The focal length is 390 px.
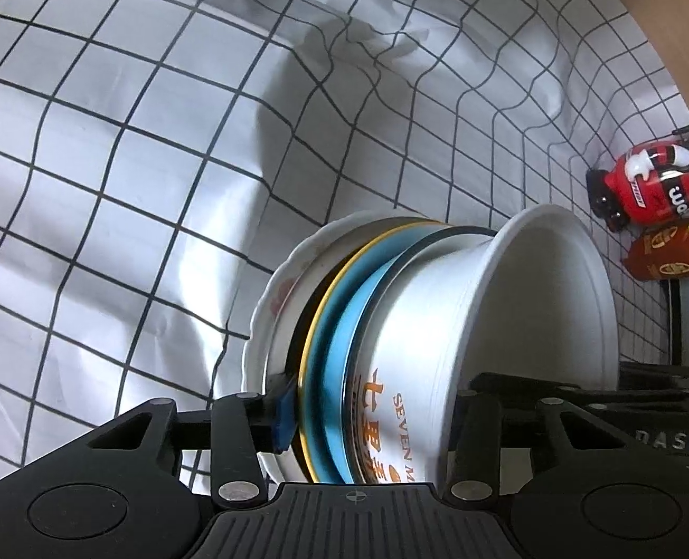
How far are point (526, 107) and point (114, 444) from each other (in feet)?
1.369

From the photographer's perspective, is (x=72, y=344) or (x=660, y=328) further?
(x=660, y=328)

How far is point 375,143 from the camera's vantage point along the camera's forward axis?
278mm

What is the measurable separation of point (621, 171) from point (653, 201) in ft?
0.190

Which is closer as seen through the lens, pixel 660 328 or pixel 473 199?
pixel 473 199

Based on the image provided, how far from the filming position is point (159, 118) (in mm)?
174

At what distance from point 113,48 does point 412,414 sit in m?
0.225

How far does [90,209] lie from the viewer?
176 millimetres

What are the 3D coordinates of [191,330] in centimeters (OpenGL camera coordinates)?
(-8.0, -2.7, -19.4)

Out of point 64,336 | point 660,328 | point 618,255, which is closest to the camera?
point 64,336

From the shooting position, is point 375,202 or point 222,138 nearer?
point 222,138

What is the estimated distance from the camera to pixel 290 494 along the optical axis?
5.8 centimetres

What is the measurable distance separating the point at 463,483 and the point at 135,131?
202mm

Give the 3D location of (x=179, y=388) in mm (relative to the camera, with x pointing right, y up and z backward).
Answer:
(-84, -55, -182)

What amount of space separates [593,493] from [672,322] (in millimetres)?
697

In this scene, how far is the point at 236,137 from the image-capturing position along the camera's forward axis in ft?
0.622

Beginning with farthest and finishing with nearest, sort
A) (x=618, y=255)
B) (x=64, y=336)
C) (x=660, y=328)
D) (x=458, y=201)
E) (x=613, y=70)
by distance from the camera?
(x=660, y=328), (x=618, y=255), (x=613, y=70), (x=458, y=201), (x=64, y=336)

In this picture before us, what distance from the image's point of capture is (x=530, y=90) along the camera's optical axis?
0.333 meters

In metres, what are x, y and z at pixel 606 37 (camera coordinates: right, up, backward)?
(0.296, 0.277, -0.308)

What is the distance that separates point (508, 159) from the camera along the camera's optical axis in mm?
359

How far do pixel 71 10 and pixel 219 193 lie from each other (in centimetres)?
15.4

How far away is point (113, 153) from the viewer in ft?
0.555

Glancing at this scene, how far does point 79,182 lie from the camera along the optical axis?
0.170 metres
